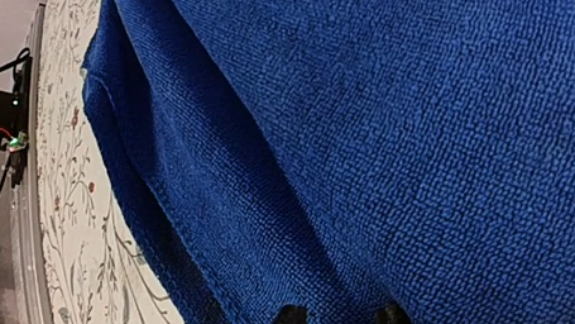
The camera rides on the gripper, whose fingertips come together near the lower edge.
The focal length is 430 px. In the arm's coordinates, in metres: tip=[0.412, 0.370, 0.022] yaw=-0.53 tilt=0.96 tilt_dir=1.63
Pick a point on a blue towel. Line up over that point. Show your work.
Blue towel: pixel (351, 114)
Spot straight below the gripper: (347, 318)
Gap right in the image ≈ 0.004 m
Gap up in the image ≈ 0.051 m
Image right, in the arm's axes = (cos(yaw), sin(yaw)) = (cos(-0.53), sin(-0.53)) = (0.863, -0.506)
Image up, in the arm's axes = (-sin(yaw), cos(yaw)) = (0.506, 0.863)
Move = gap right * image right + gap up * image up = 0.004 * (0.863, -0.506) + 0.051 * (0.506, 0.863) = (0.029, 0.042) m
Goal = tip + move = (0.412, 0.370) + (0.029, 0.042) = (0.441, 0.412) m
Distance to move = sqrt(0.029^2 + 0.042^2) = 0.051 m
Lined up to begin with (within 0.02 m)? 0.051 >= 0.02, so no
